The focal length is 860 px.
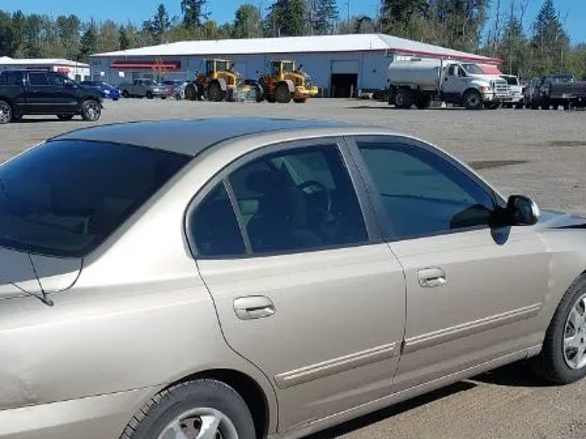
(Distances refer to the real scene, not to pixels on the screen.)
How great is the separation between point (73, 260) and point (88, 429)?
611mm

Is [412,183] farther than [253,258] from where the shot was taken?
Yes

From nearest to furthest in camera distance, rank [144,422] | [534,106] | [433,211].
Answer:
[144,422] → [433,211] → [534,106]

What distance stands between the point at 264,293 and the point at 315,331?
1.05ft

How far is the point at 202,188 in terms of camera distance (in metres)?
3.47

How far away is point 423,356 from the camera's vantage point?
4.16 meters

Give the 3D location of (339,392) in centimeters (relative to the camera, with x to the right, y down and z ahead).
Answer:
(21, 77, 379)

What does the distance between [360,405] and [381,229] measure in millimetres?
824

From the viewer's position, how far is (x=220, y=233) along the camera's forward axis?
345 cm

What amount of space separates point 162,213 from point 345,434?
174 cm

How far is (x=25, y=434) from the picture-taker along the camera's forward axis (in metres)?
2.77

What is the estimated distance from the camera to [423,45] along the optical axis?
81698 millimetres

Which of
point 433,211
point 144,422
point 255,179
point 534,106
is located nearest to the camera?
point 144,422

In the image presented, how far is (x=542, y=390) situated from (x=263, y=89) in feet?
165

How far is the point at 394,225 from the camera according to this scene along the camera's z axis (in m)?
4.14

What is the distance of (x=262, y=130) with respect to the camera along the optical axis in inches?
157

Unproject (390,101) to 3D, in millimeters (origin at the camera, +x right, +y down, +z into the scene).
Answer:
(5501, -6689, 50365)

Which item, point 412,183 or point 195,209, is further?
point 412,183

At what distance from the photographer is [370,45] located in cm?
7511

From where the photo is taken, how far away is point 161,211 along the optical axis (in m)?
3.31

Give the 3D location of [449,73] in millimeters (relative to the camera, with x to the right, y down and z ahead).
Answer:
(8158, -7600, 46799)

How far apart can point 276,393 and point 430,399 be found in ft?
5.54

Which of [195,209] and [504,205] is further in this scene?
[504,205]
